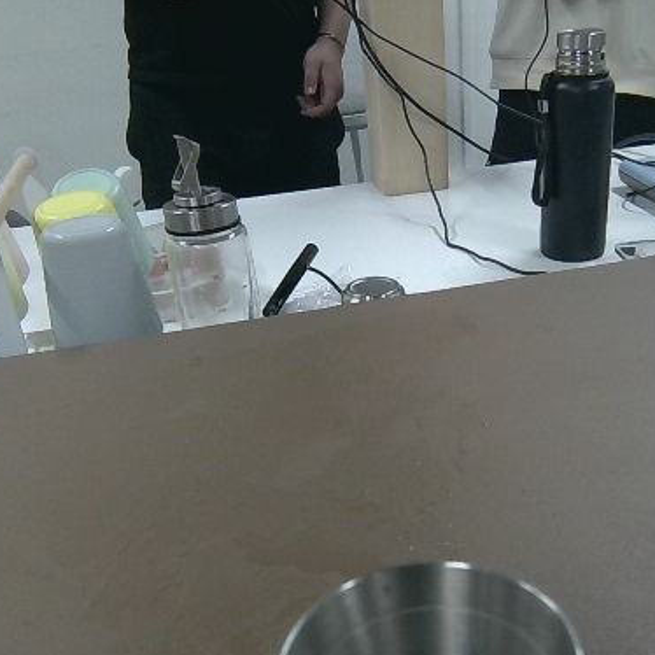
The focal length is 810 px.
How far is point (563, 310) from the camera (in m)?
0.519
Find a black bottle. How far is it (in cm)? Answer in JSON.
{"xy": [577, 93], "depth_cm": 79.3}
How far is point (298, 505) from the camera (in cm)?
35.7
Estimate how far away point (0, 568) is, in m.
0.333
